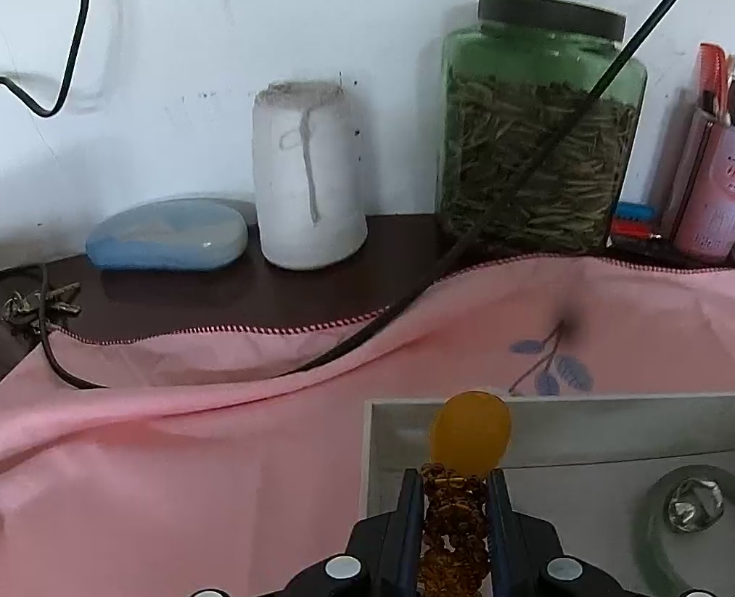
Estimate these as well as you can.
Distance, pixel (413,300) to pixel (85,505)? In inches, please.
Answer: Looks like 7.5in.
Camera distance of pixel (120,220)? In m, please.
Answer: Depth: 0.332m.
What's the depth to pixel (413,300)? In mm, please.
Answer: About 217mm from the camera.
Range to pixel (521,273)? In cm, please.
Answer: Close to 22.9cm.
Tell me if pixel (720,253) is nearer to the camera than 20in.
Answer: yes
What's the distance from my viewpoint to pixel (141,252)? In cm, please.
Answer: Close to 31.5cm.
